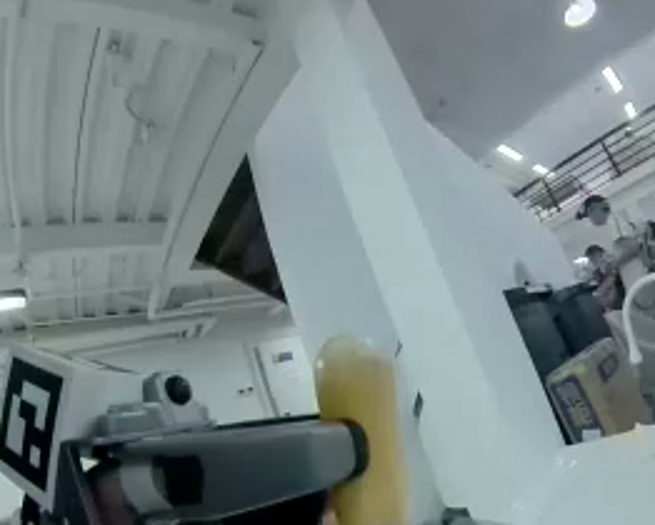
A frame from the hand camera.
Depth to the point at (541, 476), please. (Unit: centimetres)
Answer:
66.4 centimetres
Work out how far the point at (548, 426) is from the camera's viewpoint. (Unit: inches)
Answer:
30.2 inches
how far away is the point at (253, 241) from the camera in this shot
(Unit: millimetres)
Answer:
3066 millimetres
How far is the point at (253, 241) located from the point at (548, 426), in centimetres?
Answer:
261.8 centimetres
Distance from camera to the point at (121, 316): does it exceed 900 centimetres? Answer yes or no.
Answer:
no
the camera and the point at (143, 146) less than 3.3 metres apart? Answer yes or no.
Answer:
yes
